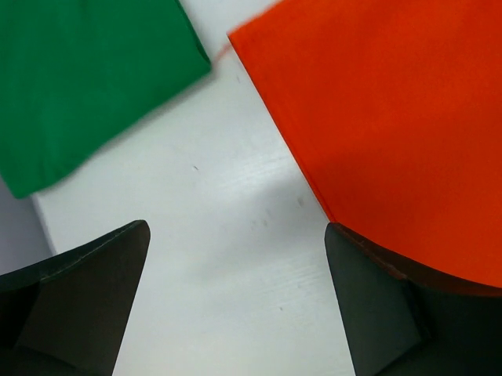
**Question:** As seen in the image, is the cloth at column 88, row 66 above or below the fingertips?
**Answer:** above

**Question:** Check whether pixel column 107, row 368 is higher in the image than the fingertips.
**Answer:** no

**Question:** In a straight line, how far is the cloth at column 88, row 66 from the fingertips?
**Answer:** 25.1 cm

